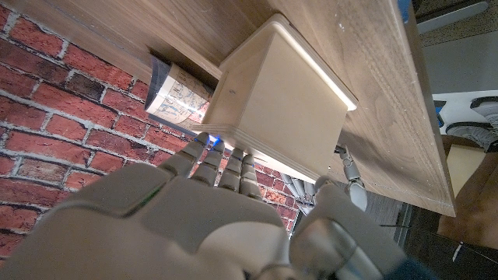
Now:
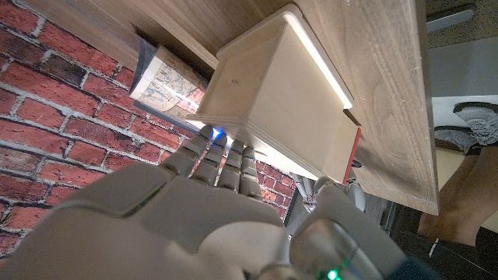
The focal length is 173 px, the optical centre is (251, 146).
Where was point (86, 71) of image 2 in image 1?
[105, 87]
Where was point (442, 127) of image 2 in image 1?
[459, 124]
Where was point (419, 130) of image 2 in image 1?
[424, 136]
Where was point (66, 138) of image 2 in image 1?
[88, 149]
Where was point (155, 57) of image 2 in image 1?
[168, 76]
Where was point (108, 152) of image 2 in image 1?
[125, 160]
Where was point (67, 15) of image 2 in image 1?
[88, 38]
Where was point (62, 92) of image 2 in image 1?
[84, 107]
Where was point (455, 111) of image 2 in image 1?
[473, 107]
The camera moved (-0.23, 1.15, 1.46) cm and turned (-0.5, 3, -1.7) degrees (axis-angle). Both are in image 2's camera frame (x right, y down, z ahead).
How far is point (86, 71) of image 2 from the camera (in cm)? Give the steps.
In image 1: (105, 87)
Lens distortion: small, but non-square pixels can throw off triangulation
Estimated depth ≈ 54.5 cm
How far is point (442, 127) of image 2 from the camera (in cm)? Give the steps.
In image 1: (459, 124)
Lens distortion: small
With the camera's turn undone = (459, 124) rotated by (0.5, -3, 1.7) degrees = (439, 129)
Shift in x = 439 - 442 = -3 px, too small to triangulate
Estimated depth ≈ 97.8 cm
